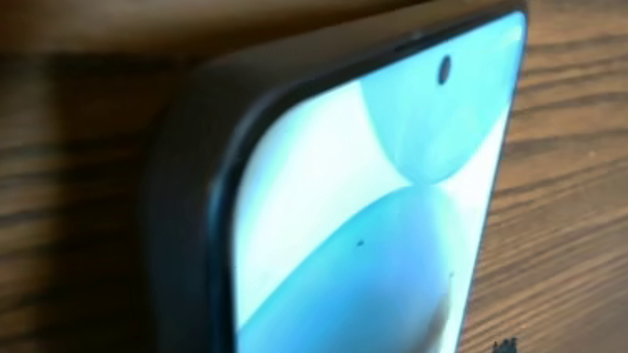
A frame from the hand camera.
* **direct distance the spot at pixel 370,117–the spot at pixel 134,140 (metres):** 0.030
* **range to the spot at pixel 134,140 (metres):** 0.070
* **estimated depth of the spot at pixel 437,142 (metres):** 0.079
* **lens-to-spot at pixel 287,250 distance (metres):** 0.061
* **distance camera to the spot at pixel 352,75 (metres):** 0.062
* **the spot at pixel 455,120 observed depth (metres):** 0.081
